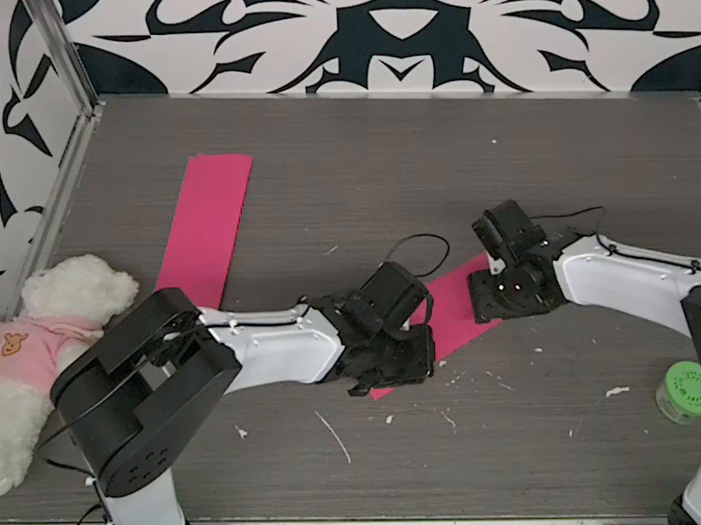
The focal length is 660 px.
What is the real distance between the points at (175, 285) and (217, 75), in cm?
42.6
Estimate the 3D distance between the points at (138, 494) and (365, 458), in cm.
40.2
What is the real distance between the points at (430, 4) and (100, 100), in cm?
64.4
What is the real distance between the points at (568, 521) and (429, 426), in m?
0.194
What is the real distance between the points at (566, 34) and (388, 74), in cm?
32.5
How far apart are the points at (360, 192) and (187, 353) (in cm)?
60.2
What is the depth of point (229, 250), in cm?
101.2
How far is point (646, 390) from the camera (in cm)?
88.2
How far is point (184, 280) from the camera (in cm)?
98.1
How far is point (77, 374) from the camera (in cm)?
48.9
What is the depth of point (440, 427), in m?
0.862
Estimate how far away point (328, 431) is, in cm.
85.6
